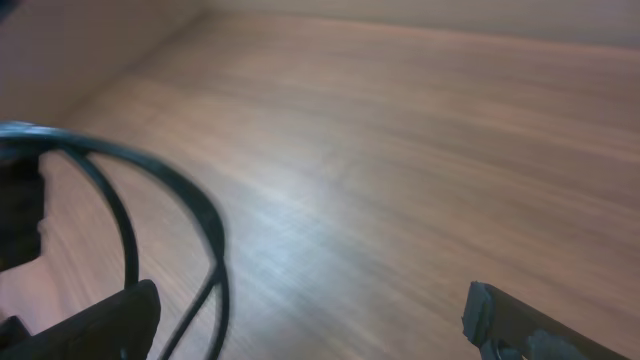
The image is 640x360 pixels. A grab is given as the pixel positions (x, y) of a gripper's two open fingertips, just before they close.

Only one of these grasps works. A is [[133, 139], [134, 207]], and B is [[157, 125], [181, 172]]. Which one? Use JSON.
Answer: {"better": "A", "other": "misses"}

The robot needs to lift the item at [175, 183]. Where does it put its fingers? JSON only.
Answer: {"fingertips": [[75, 161], [137, 200]]}

